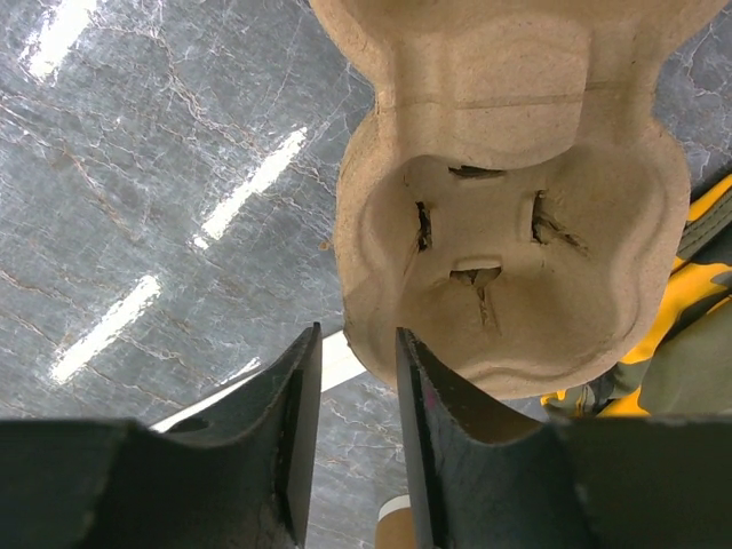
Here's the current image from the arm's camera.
<question>Depth check: which is nearer the camera, the point at [283, 289] or the point at [249, 400]?</question>
<answer>The point at [249, 400]</answer>
<question>The point at [512, 97] — depth?</question>
<answer>Approx. 11.2 cm</answer>
<question>Find the distance between the point at [342, 37] and the camera.</question>
<answer>Approx. 10.7 cm</answer>
<question>the depth at the point at [534, 125]?</question>
<answer>Approx. 11.6 cm</answer>
<question>Camera distance of the point at [82, 92]?</question>
<answer>Approx. 19.2 cm</answer>
